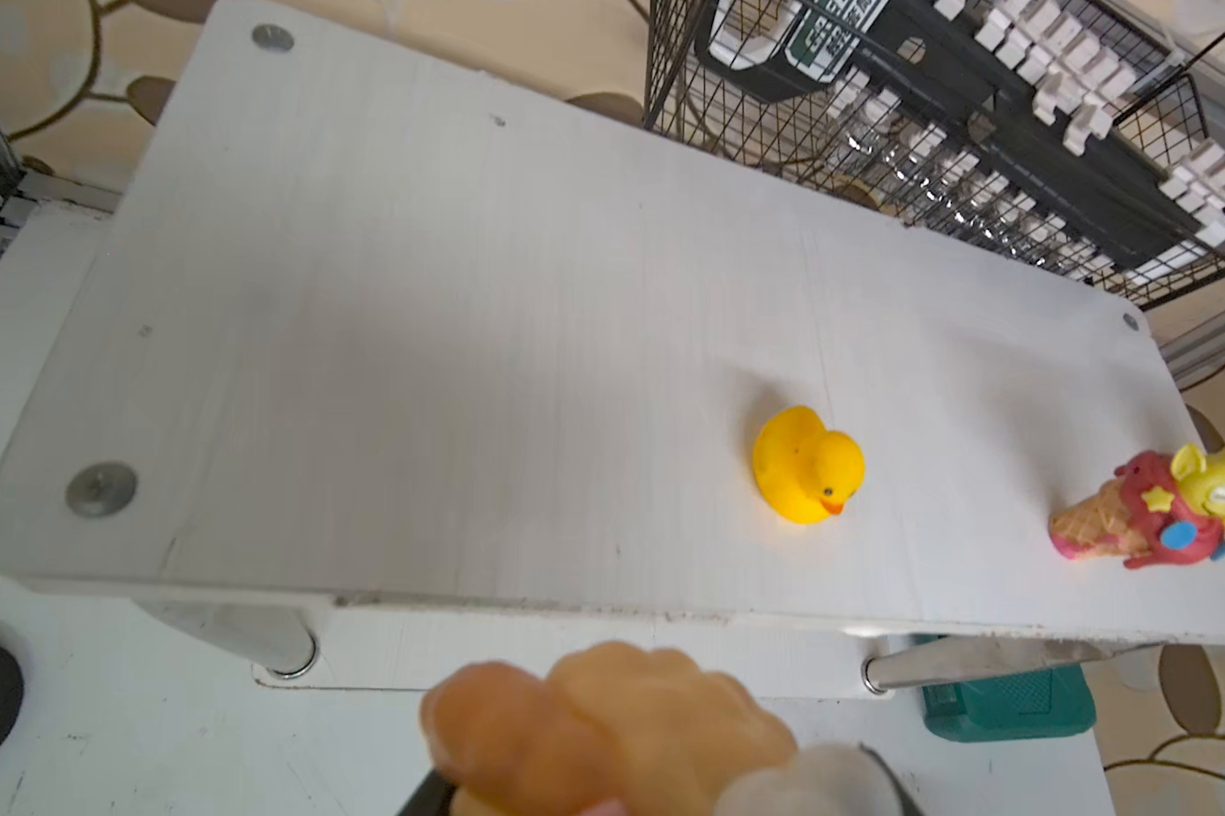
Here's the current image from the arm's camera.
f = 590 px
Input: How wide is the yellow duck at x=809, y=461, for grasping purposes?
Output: Around 3.8 cm across.
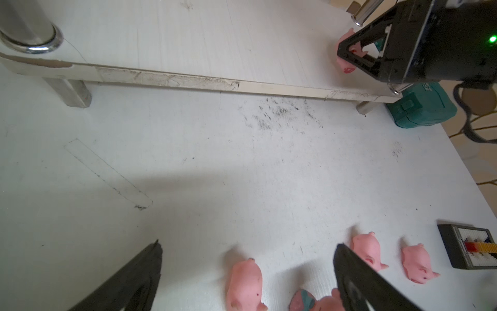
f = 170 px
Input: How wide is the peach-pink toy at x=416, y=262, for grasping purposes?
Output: Around 3.7 cm across.
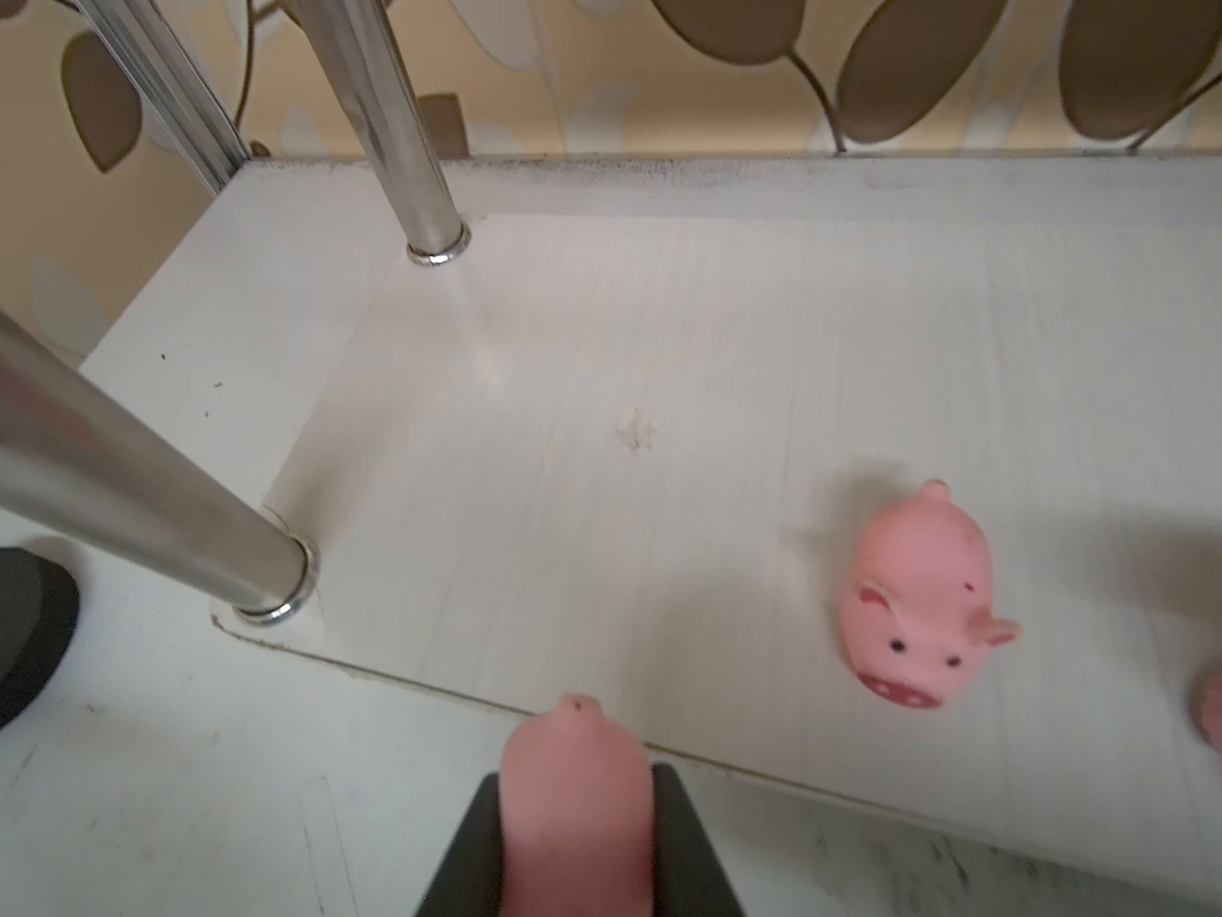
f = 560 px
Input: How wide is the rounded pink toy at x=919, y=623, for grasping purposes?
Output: Around 4.4 cm across.
